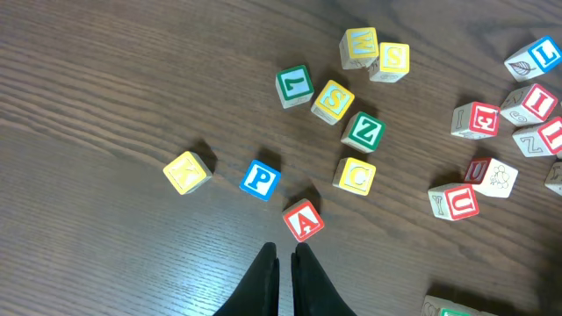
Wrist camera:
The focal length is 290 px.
If the two vertical halves of the frame changed places, would the yellow cube @ column 188, row 174 be found to the left of the centre line?
[a] no
[b] yes
Answer: [a] no
Suppose the picture is mirrored left-to-right. Is the yellow block @ column 357, row 175 then to the left or right of the yellow cube @ column 188, row 174?
[a] left
[b] right
Answer: [a] left
